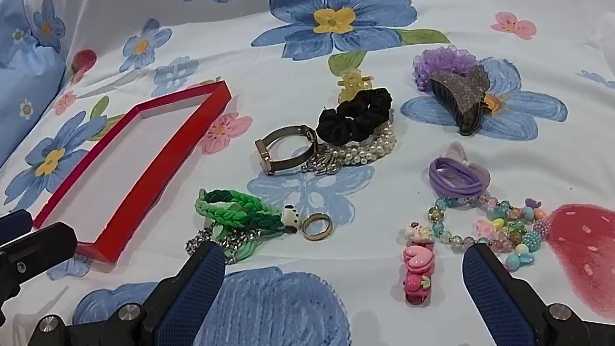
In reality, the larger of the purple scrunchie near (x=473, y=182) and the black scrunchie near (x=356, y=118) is the black scrunchie.
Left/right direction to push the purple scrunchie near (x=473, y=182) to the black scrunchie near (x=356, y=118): left.
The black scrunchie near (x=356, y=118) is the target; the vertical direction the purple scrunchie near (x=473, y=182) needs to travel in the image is up.
